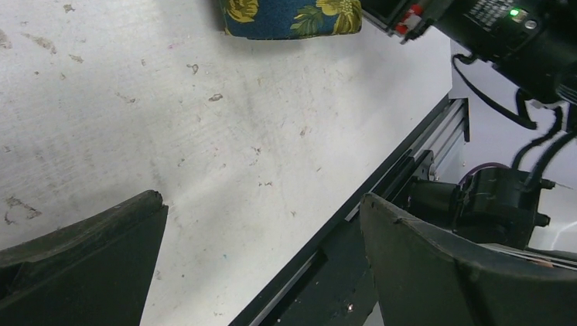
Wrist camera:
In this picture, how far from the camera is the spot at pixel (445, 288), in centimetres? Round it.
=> 8 cm.
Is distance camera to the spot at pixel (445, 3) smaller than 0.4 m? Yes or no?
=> Yes.
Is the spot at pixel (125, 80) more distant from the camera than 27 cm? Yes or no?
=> No.
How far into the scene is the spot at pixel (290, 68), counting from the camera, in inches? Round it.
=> 11 in.
